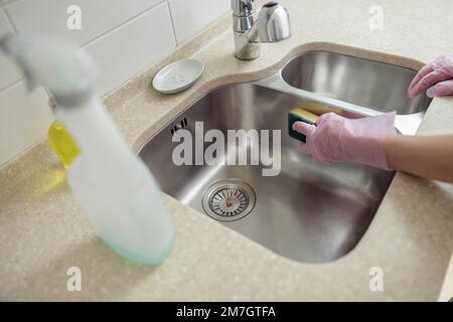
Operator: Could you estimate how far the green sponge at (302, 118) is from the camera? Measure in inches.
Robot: The camera is 36.5 inches from the green sponge at (302, 118).
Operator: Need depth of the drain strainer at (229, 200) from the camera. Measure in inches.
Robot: About 38.4 inches from the camera.
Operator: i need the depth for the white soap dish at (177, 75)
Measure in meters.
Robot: Maybe 0.976 meters.
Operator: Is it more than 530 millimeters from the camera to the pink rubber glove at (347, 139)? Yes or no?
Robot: yes
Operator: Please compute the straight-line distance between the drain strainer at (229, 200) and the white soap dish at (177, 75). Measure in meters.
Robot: About 0.285 meters, straight-line.
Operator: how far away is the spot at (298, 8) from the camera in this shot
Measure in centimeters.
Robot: I'd estimate 119.1 centimeters.
